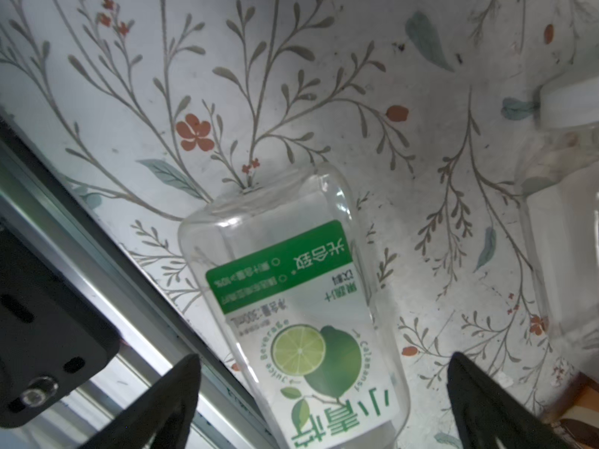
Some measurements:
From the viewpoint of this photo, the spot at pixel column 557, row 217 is 138 mm away.
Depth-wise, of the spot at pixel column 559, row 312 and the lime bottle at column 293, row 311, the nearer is the lime bottle at column 293, row 311.
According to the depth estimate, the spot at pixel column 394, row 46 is 115 mm from the camera.
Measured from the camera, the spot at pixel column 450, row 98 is 121 mm away.
